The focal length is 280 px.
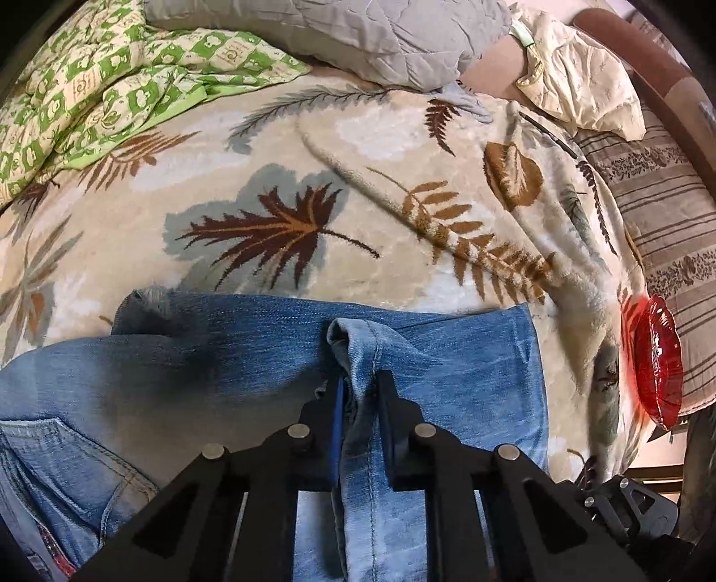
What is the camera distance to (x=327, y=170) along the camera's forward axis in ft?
0.675

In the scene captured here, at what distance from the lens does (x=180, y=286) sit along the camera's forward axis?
0.150 metres

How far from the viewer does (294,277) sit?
0.551ft

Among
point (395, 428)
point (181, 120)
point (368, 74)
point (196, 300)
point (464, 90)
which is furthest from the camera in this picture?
point (464, 90)

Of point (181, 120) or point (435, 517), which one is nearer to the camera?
point (435, 517)

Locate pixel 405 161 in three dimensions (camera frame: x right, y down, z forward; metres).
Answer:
(0.046, -0.139, 0.232)

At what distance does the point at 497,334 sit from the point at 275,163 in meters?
0.212

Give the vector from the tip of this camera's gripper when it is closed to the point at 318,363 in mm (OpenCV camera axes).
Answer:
(-18, -8, 1)

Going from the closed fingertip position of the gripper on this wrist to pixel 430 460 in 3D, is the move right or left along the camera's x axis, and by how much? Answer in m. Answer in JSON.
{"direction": "right", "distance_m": 0.021}

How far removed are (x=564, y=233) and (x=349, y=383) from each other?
25.9 cm

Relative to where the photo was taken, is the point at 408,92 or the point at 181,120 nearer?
the point at 181,120

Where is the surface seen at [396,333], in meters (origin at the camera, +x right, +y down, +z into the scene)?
(0.020, 0.013, 0.138)

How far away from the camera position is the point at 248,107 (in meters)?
0.223

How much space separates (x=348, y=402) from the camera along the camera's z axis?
11.2 centimetres

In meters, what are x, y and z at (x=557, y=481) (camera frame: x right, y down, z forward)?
(0.169, 0.145, 0.149)

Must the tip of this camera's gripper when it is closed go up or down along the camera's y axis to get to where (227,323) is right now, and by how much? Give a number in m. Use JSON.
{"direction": "up", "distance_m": 0.028}

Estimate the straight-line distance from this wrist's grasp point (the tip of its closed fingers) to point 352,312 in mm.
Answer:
35

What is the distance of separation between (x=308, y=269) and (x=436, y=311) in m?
0.089

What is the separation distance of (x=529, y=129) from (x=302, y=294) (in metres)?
0.502

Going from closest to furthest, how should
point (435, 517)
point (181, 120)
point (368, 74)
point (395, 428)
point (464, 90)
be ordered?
point (435, 517) → point (395, 428) → point (181, 120) → point (368, 74) → point (464, 90)

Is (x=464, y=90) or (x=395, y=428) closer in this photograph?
(x=395, y=428)

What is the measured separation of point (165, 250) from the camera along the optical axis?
6.10 inches

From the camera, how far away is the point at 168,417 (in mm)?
118

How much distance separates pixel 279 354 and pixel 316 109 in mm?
257

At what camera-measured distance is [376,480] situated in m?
0.112

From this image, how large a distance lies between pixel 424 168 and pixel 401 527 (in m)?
0.282

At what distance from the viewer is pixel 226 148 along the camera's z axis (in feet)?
0.645
